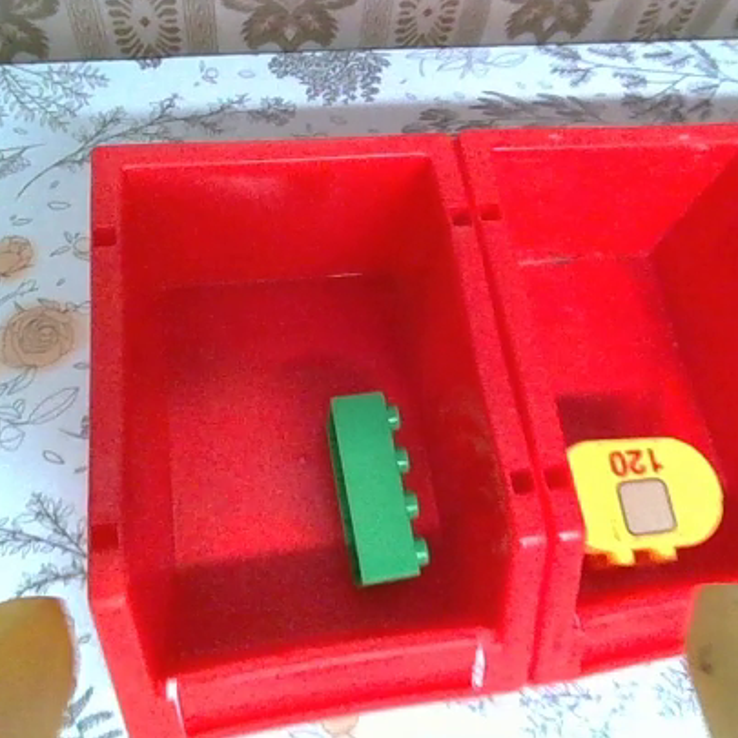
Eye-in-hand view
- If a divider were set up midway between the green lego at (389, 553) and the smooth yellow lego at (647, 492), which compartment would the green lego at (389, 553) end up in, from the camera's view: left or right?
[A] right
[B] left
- [B] left
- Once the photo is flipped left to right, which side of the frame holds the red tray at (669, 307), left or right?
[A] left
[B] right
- [A] left
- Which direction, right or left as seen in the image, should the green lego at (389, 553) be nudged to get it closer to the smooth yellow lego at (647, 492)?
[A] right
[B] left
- [A] right
